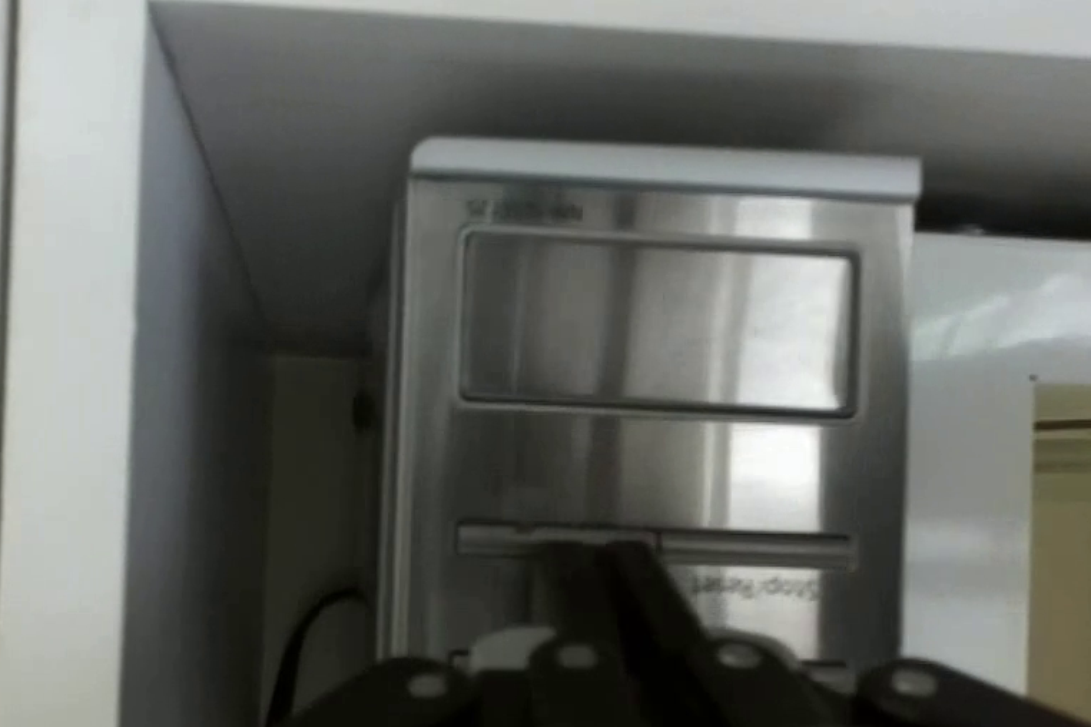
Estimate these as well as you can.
The longest measurement of the large rectangular button at [659, 324] is around 0.067 m.
To grasp the large rectangular button at [659, 324], the gripper must open about 0.027 m.
The large rectangular button at [659, 324] is at a depth of 0.175 m.
The straight-line distance between the steel control panel at [589, 464] and the narrow bar button at [759, 548] is 0.032 m.
